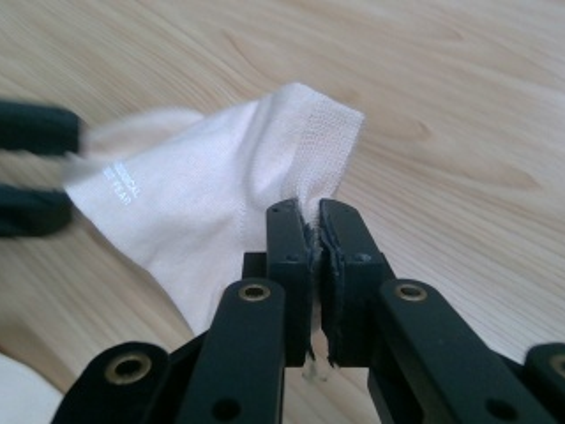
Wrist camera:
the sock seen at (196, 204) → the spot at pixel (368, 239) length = 2.6 in
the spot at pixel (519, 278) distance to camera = 5.8 in
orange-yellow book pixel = not found
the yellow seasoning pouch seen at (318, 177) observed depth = not found
